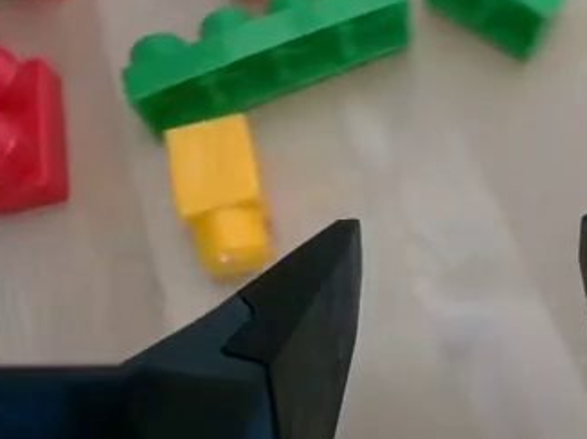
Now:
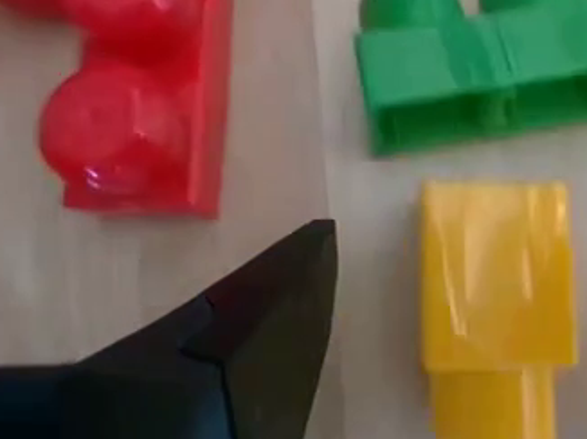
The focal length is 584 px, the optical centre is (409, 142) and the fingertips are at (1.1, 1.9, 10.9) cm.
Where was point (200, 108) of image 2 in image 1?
[44, 133]
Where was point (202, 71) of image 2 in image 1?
[42, 114]
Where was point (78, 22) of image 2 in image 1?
out of view
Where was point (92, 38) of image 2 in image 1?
out of view
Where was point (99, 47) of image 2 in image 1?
out of view
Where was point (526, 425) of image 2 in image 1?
[236, 233]
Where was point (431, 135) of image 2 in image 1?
[181, 118]
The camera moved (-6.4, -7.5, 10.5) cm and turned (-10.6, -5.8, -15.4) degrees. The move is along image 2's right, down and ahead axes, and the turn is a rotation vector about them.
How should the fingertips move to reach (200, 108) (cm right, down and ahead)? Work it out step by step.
In image 1: (44, 133)
Lens distortion: small
Corrected for the turn = (44, 133) rotated by (10.6, 5.8, 15.4) degrees = (139, -60)
Shift in y = -60 - 108 = -168 px
Pixels from centre = -60 - 142 = -202 px
Depth = (focal length * move down - pixels from centre * move ahead) / shift = (584 * (-7.5) - (-202) * 10.5) / (-168) = (-4380 - (-2121)) / (-168) = -2259 / (-168) = 13.4 cm
Right of the camera = (x - centre x) * depth / focal length = (200 - 409) * 13.4 / 584 = -4.8 cm
Down from the camera = (y - centre y) * depth / focal length = (108 - 142) * 13.4 / 584 = -0.8 cm
From the fingertips = (right, down, depth) - fingertips = (-4.8, -0.8, 13.4) - (1.1, 1.9, 10.9) = (-5.9, -2.7, 2.5) cm
Between the fingers? no
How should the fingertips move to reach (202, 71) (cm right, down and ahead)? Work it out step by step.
In image 1: (42, 114)
Lens distortion: small
Corrected for the turn = (42, 114) rotated by (10.6, 5.8, 15.4) degrees = (141, -79)
Shift in y = -79 - 71 = -150 px
Pixels from centre = -79 - 142 = -221 px
Depth = (focal length * move down - pixels from centre * move ahead) / shift = (584 * (-7.5) - (-221) * 10.5) / (-150) = (-4380 - (-2320.5)) / (-150) = -2059.5 / (-150) = 13.7 cm
Right of the camera = (x - centre x) * depth / focal length = (202 - 409) * 13.7 / 584 = -4.9 cm
Down from the camera = (y - centre y) * depth / focal length = (71 - 142) * 13.7 / 584 = -1.7 cm
From the fingertips = (right, down, depth) - fingertips = (-4.9, -1.7, 13.7) - (1.1, 1.9, 10.9) = (-6.0, -3.6, 2.8) cm
Between the fingers? no
